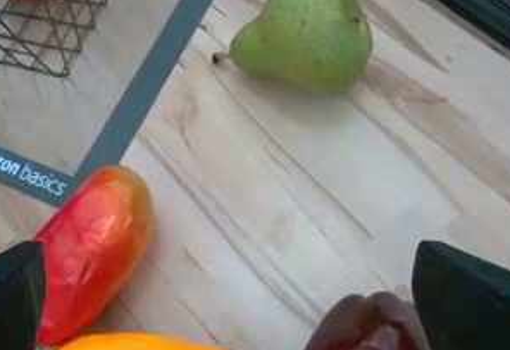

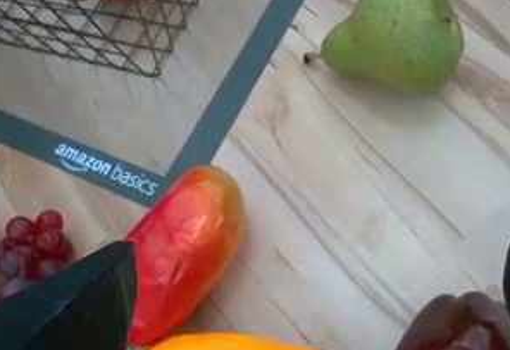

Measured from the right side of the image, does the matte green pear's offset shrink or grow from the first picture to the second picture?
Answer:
shrink
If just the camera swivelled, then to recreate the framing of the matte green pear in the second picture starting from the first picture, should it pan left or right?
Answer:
left
